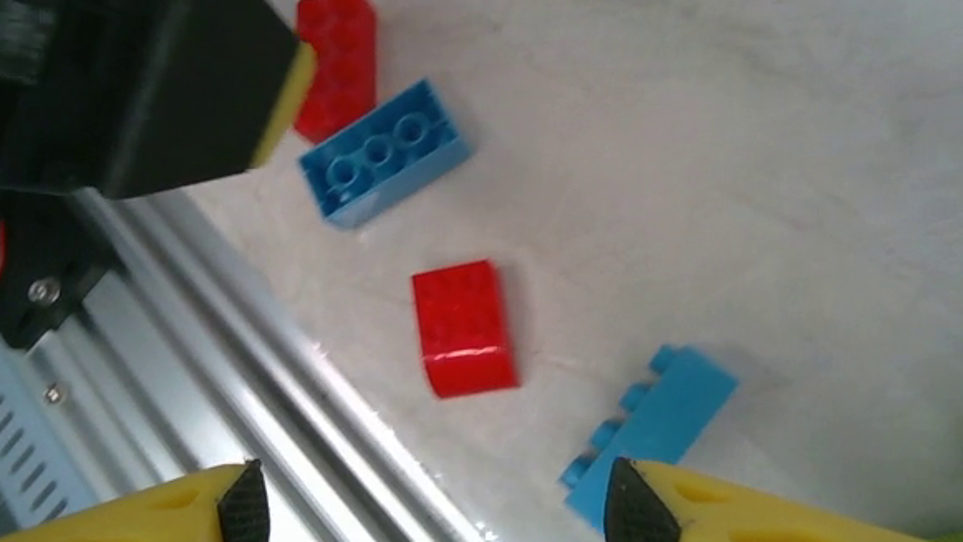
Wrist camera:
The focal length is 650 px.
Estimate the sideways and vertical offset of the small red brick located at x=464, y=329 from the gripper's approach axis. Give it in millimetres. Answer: 12 millimeters right, 58 millimeters down.
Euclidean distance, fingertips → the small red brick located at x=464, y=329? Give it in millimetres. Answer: Roughly 145 millimeters.
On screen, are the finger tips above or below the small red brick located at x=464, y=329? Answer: Below.
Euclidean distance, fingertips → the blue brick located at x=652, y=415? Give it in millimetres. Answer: Roughly 129 millimeters.
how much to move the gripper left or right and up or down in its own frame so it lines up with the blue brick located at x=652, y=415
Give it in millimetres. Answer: 68 millimeters right, 62 millimeters down.
